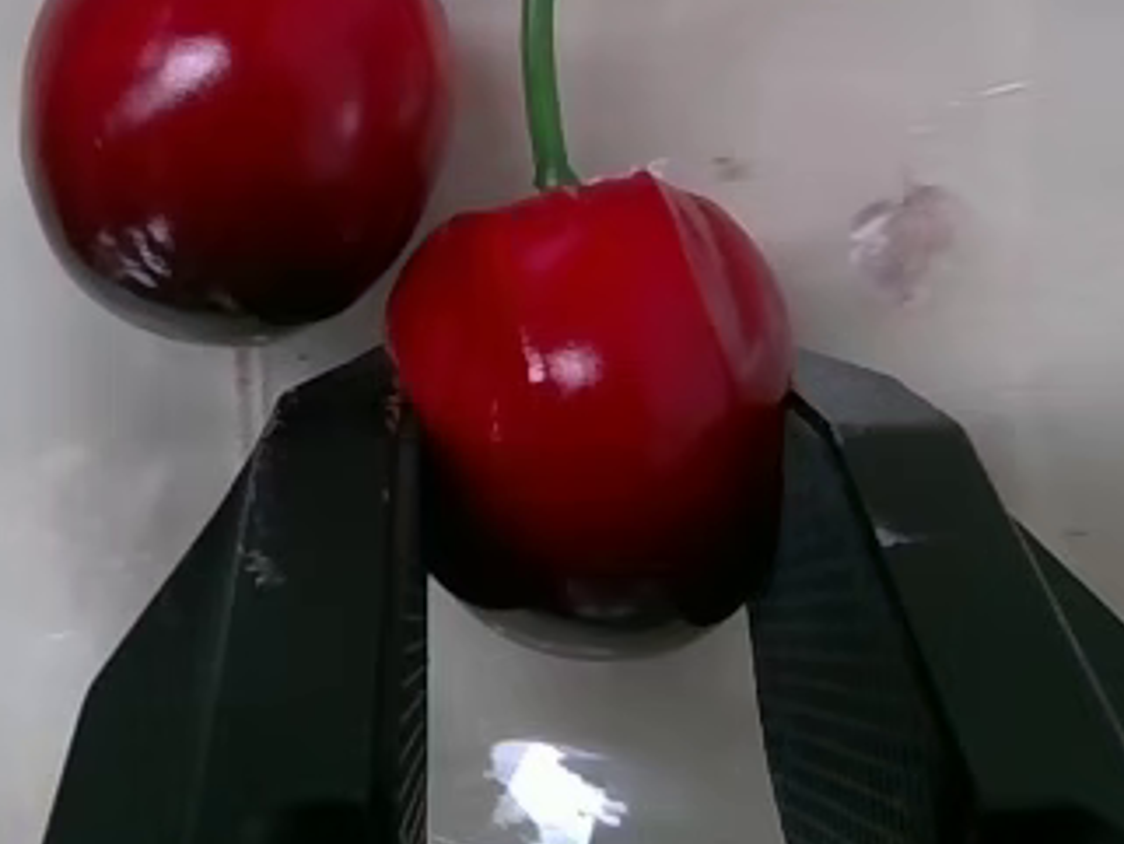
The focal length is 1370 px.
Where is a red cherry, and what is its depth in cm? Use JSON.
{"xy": [232, 131], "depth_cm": 8.3}
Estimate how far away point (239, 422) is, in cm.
11.0
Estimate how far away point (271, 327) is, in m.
0.092
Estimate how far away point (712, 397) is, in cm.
8.2
